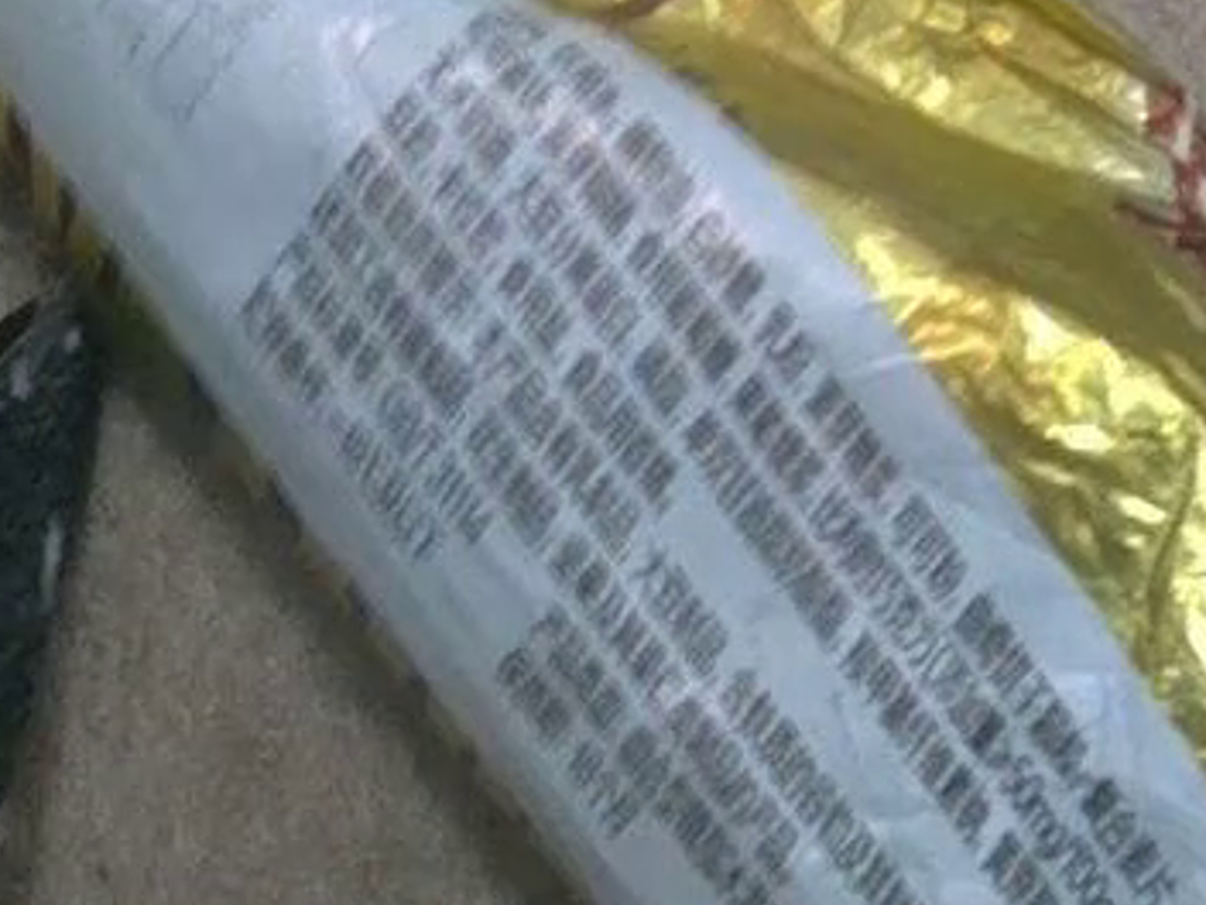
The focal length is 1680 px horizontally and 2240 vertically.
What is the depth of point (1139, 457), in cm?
11.7
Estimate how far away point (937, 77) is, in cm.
12.8
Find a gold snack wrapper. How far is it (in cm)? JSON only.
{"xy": [1070, 742], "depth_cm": 10.8}
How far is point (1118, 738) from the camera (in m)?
0.109
